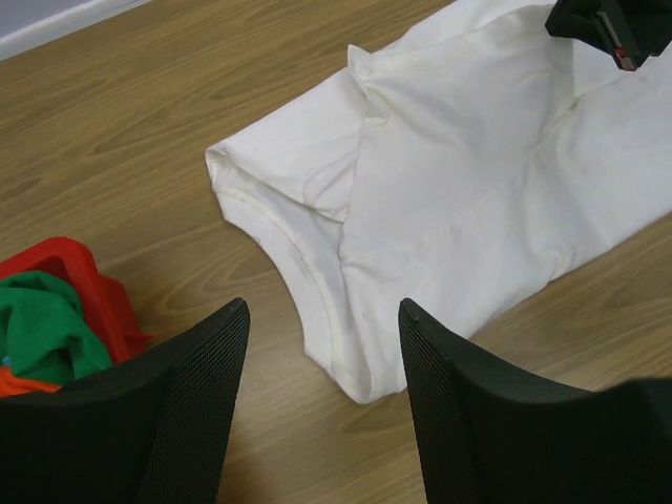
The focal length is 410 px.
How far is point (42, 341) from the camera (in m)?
0.211
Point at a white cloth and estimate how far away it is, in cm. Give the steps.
Location: (479, 156)
Opposite edges: (385, 49), (543, 286)
Span in the image = sqrt((543 - 385)**2 + (286 - 49)**2) = 285 px
True span ~ 24.4 cm
Depth = focal length * true span / span in the image = 410 * 24.4 / 285 = 35.1 cm
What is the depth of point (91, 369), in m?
0.228
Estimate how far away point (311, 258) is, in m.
0.329
